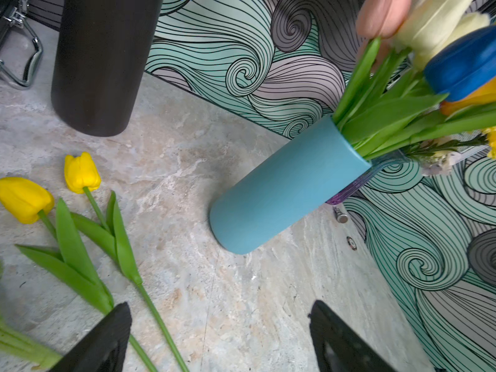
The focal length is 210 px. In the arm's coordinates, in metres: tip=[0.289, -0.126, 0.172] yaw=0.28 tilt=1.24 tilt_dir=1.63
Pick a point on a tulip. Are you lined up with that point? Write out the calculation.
Tulip: at (382, 14)
Where the gripper would land if lowered vertically: (124, 347)
Offset right in the image: about 0.076 m
Offset up in the image: about 0.187 m
Image right, in the arm's axes = (cos(yaw), sin(yaw)) = (cos(0.28), sin(0.28)) = (0.961, 0.276)
Image up, in the arm's axes = (-sin(yaw), cos(yaw)) = (-0.276, 0.961)
Move = offset right * image right + offset up * image up = 0.076 * (0.961, 0.276) + 0.187 * (-0.276, 0.961) = (0.021, 0.201) m
Target = tip + move = (0.289, -0.126) + (0.021, 0.201) = (0.310, 0.075) m
Length of the move = sqrt(0.021^2 + 0.201^2) = 0.202 m
Lined up (within 0.02 m)? 0.202 >= 0.02, so no
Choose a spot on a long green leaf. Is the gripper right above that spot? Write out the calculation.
Long green leaf: at (72, 247)
Where the gripper would land if lowered vertically: (124, 347)
Offset right in the image: about -0.076 m
Offset up in the image: about 0.068 m
Image right, in the arm's axes = (cos(yaw), sin(yaw)) = (cos(0.28), sin(0.28)) = (0.961, 0.276)
Image up, in the arm's axes = (-sin(yaw), cos(yaw)) = (-0.276, 0.961)
Move = offset right * image right + offset up * image up = -0.076 * (0.961, 0.276) + 0.068 * (-0.276, 0.961) = (-0.092, 0.044) m
Target = tip + move = (0.289, -0.126) + (-0.092, 0.044) = (0.197, -0.082) m
Length of the move = sqrt((-0.092)^2 + 0.044^2) = 0.102 m
Lined up (within 0.02 m)? 0.102 >= 0.02, so no
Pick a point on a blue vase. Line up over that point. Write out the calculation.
Blue vase: at (316, 164)
Where the gripper would land if lowered vertically: (124, 347)
Offset right in the image: about 0.114 m
Offset up in the image: about 0.142 m
Image right, in the arm's axes = (cos(yaw), sin(yaw)) = (cos(0.28), sin(0.28)) = (0.961, 0.276)
Image up, in the arm's axes = (-sin(yaw), cos(yaw)) = (-0.276, 0.961)
Move = offset right * image right + offset up * image up = 0.114 * (0.961, 0.276) + 0.142 * (-0.276, 0.961) = (0.070, 0.168) m
Target = tip + move = (0.289, -0.126) + (0.070, 0.168) = (0.359, 0.042) m
Length of the move = sqrt(0.070^2 + 0.168^2) = 0.182 m
Lined up already (within 0.02 m)? 0.182 >= 0.02, so no
